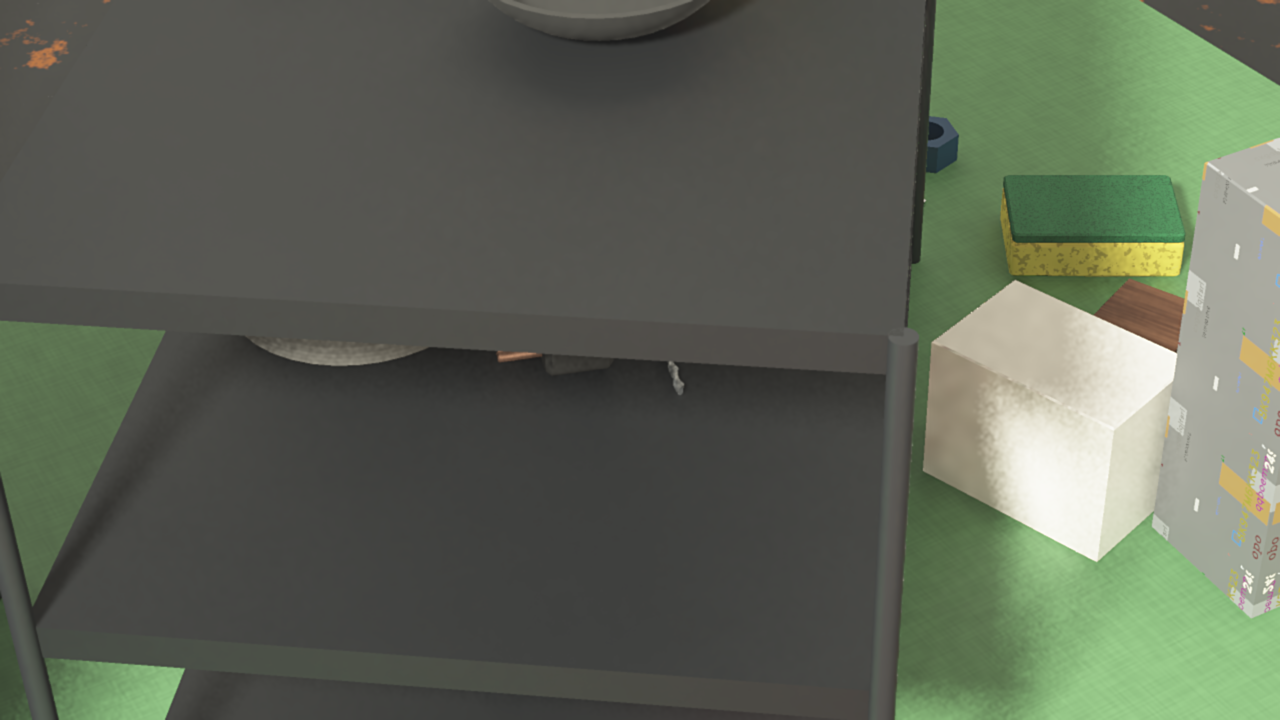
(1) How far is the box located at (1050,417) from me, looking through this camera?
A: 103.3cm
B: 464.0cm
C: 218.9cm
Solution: A
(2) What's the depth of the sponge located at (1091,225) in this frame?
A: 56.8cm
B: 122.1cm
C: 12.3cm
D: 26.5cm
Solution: B
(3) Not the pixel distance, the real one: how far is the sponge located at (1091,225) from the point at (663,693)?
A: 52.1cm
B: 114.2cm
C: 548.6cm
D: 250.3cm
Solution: A
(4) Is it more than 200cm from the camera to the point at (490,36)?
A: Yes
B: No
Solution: B
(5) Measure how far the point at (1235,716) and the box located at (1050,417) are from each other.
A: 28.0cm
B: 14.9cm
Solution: B
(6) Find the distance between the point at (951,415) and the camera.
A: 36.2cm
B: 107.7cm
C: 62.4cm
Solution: B
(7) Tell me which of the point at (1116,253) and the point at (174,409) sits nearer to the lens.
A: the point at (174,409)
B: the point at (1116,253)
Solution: A
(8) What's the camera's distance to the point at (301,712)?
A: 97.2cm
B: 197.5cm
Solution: A
